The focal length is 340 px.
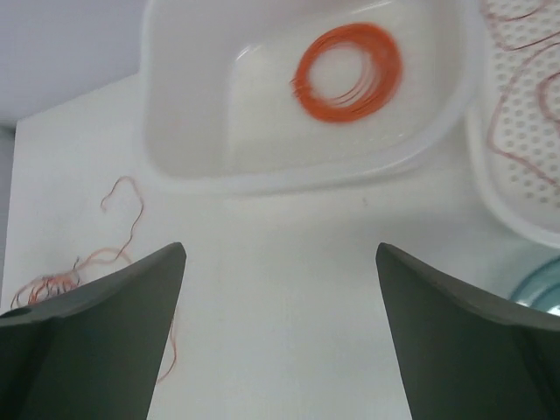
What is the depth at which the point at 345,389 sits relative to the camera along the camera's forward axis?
1.320 ft

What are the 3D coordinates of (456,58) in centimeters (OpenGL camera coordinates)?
(13.7, 12.0, -26.7)

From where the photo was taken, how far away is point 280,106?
1.558 feet

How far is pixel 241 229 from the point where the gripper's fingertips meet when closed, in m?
0.343

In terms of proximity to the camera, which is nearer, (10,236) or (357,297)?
(357,297)

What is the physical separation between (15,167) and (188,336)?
2.107ft

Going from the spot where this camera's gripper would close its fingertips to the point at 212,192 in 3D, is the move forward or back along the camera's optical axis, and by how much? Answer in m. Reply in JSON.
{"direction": "forward", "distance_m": 0.176}

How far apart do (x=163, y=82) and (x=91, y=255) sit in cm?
38.0

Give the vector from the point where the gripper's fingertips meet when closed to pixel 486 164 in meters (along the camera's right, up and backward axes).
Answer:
(0.165, 0.055, -0.123)

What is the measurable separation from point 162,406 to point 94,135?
51.2 cm

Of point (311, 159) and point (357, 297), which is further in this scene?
point (311, 159)

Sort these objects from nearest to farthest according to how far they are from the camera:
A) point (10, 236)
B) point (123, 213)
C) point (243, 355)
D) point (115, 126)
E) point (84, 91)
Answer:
point (243, 355) → point (123, 213) → point (115, 126) → point (84, 91) → point (10, 236)

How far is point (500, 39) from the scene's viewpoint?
1.181ft

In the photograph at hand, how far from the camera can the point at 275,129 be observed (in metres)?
0.472

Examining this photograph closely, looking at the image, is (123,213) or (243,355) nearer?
(243,355)

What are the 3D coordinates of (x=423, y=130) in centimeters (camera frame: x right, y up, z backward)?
(10.1, 5.8, -24.6)

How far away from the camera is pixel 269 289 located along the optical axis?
18.09 inches

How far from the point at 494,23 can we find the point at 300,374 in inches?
18.14

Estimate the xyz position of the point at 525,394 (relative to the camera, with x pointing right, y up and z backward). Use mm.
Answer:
(44, -34, -62)

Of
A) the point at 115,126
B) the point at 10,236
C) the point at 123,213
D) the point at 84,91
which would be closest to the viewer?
the point at 123,213

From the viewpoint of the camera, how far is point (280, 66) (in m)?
0.485

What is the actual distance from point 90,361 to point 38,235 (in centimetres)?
79.4

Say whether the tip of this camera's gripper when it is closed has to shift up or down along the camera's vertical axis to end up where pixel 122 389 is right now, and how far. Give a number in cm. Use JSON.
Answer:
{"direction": "down", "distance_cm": 3.2}

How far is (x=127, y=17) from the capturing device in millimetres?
498

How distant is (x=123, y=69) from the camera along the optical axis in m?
0.627

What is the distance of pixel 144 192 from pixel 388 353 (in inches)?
17.87

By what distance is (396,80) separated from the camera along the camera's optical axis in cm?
40.7
